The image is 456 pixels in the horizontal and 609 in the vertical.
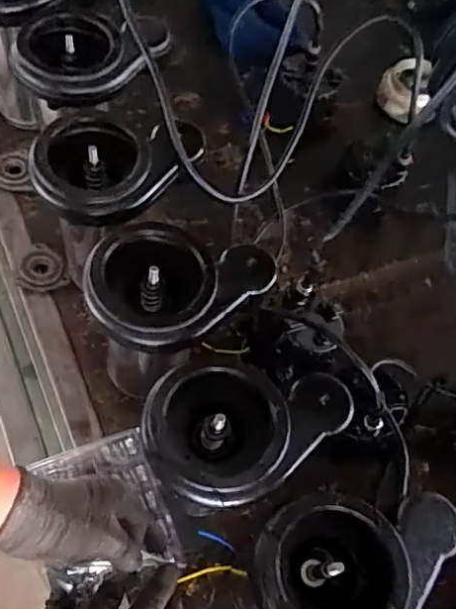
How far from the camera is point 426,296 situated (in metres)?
0.788

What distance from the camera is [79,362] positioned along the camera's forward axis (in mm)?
646

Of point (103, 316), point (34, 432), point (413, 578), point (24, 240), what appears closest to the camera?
point (413, 578)

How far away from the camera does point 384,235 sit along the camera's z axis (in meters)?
0.819

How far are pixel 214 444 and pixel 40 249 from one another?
37.6cm

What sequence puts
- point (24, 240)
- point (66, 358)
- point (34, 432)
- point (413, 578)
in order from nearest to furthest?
point (413, 578) → point (34, 432) → point (66, 358) → point (24, 240)

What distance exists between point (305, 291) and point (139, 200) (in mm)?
204

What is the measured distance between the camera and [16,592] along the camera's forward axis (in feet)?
3.836

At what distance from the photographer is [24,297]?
68.7 centimetres

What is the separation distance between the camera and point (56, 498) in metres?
0.409

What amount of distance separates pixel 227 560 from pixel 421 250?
0.503 metres

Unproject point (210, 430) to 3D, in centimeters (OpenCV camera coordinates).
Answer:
(-1.5, 10.3, 45.1)

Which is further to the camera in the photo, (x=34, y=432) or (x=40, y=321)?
(x=40, y=321)

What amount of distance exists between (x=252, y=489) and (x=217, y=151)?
1.875ft

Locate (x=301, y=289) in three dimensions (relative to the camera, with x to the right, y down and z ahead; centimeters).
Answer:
(7.8, -1.2, 63.9)

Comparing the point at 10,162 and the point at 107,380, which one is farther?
the point at 10,162

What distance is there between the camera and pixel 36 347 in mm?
657

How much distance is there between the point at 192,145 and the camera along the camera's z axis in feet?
1.956

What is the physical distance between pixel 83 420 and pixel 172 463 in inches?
9.17

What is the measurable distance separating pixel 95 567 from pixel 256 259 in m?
0.311

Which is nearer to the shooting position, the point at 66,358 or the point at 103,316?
the point at 103,316

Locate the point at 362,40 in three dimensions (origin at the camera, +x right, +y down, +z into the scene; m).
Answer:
(0.227, -0.443, 1.099)

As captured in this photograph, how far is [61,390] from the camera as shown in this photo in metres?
0.636
